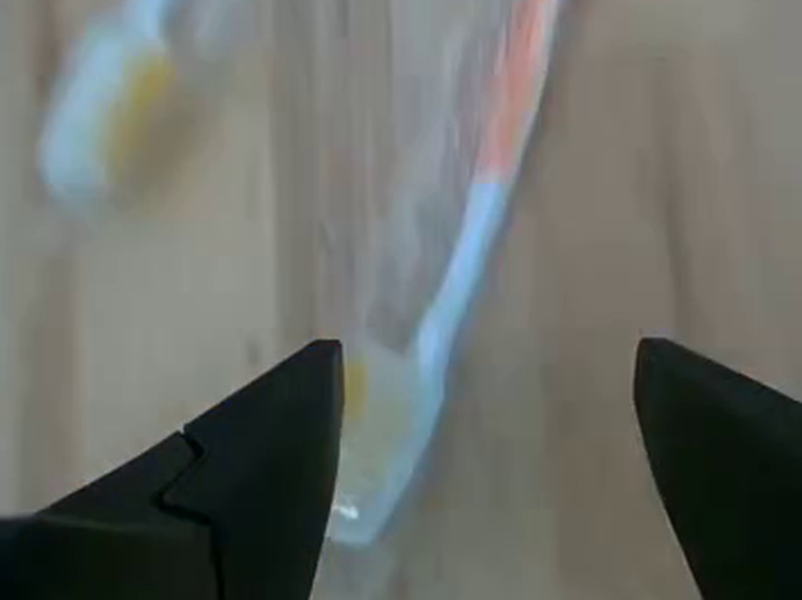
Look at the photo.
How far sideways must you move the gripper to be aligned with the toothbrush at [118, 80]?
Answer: left by 69 millimetres
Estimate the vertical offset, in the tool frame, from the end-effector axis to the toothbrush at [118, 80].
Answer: up by 35 millimetres
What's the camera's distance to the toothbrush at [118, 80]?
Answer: about 143 millimetres
